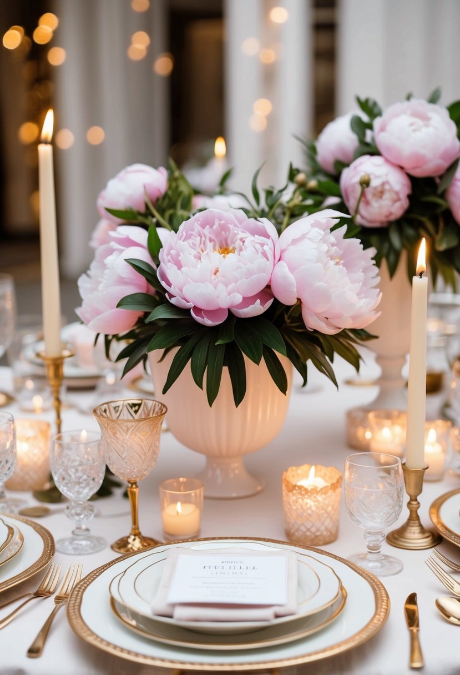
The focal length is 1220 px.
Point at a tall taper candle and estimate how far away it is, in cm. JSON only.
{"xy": [49, 243], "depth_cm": 165.8}
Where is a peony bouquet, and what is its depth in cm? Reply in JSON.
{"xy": [225, 278], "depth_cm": 141.8}
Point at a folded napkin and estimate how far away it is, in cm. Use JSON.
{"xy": [224, 608], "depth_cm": 121.1}
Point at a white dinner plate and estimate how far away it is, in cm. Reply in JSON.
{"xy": [278, 656], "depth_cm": 118.0}
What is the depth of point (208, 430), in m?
1.546
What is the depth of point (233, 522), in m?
1.523
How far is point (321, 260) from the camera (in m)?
1.428
